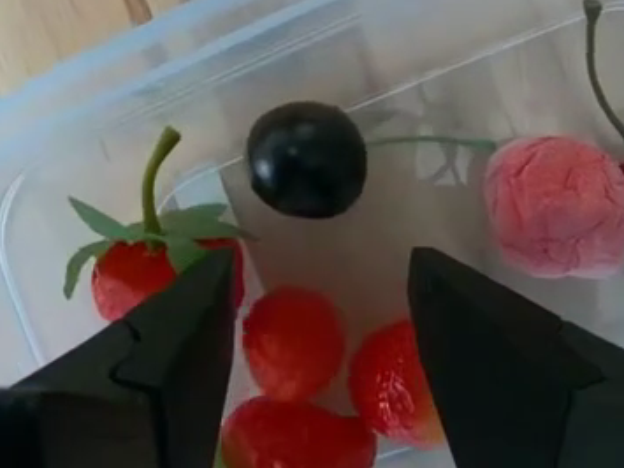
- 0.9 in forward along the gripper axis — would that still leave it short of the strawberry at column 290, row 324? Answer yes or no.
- No.
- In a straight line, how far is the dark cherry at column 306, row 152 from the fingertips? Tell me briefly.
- Measured from the fingertips, the dark cherry at column 306, row 152 is 0.027 m away.
